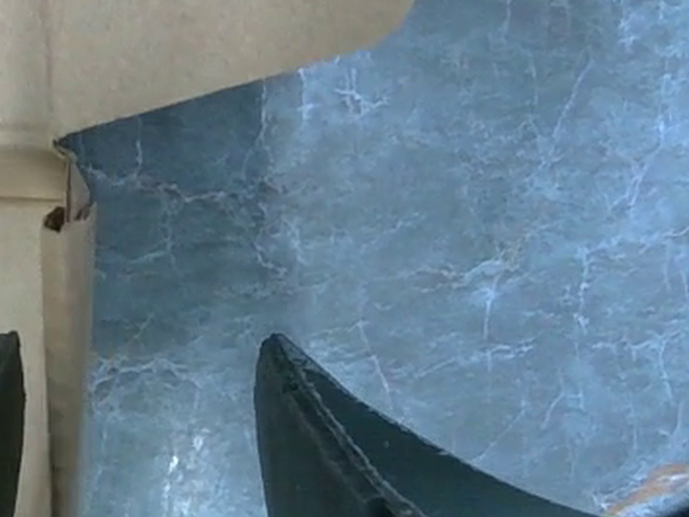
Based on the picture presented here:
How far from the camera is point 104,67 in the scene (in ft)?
0.511

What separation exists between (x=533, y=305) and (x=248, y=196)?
6.5 cm

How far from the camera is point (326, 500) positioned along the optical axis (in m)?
0.089

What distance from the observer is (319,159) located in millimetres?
172

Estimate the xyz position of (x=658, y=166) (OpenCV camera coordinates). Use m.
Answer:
(0.062, -0.019, 0.190)

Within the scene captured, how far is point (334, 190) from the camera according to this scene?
0.571ft

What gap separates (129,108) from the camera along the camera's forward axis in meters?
0.159

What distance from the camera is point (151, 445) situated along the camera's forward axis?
0.584ft

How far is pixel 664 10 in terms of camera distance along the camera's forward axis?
0.182m

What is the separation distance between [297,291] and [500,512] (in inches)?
4.06

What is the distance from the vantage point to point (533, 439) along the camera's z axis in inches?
7.85

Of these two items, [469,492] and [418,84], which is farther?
[418,84]

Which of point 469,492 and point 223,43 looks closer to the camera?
point 469,492

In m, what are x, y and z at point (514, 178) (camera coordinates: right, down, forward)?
(0.033, -0.016, 0.183)

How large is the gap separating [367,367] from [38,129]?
85 mm

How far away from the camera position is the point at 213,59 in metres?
0.161

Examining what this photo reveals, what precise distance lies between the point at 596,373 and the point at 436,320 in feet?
0.125

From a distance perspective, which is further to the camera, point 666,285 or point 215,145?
point 666,285

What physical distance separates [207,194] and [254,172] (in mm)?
10

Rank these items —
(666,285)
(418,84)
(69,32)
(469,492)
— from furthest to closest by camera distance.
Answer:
(666,285) → (418,84) → (69,32) → (469,492)

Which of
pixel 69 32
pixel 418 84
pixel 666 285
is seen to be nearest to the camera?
pixel 69 32

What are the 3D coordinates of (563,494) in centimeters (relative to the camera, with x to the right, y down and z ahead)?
(4.7, 5.3, 20.5)

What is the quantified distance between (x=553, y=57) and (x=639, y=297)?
0.055 m
